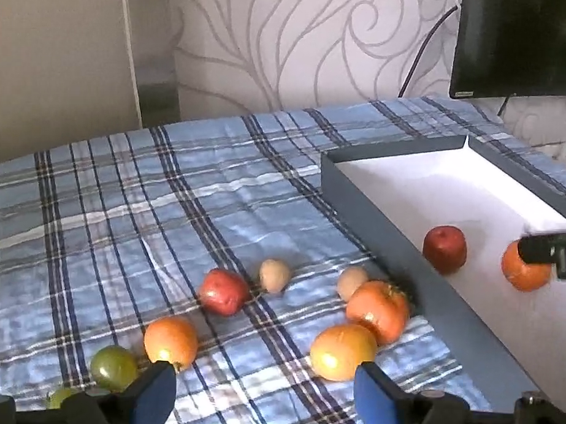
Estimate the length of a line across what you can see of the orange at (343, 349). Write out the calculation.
Physical size: about 3.8 cm
Opposite edges: (316, 373), (366, 329)
Size in pixels = sqrt((366 - 316)^2 + (373 - 329)^2) = 67 px
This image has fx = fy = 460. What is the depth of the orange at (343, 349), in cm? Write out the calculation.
Distance = focal length * physical size / size in pixels = 460 * 3.8 / 67 = 26.1 cm
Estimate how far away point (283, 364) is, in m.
0.270
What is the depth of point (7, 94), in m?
0.472
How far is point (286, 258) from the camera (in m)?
0.345
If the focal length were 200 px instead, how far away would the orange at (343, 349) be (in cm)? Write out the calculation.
Distance = focal length * physical size / size in pixels = 200 * 3.8 / 67 = 11.3 cm
